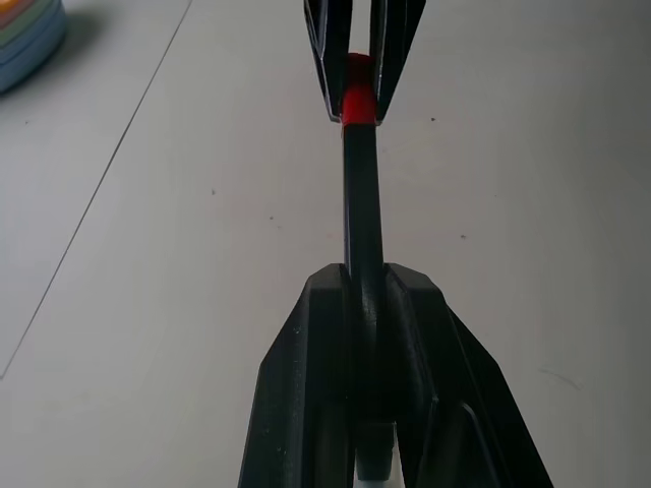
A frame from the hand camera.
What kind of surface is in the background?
A plain, light grey surface

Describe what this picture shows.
A thin black stick-like object with a red end is held between dark gripper jaws above a light surface, with part of a colorful rounded object in the upper left corner.

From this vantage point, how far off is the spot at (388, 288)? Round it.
Measured from the camera, the spot at (388, 288) is 9cm away.

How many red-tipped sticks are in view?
Just one

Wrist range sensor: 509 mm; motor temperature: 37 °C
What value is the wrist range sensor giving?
509 mm

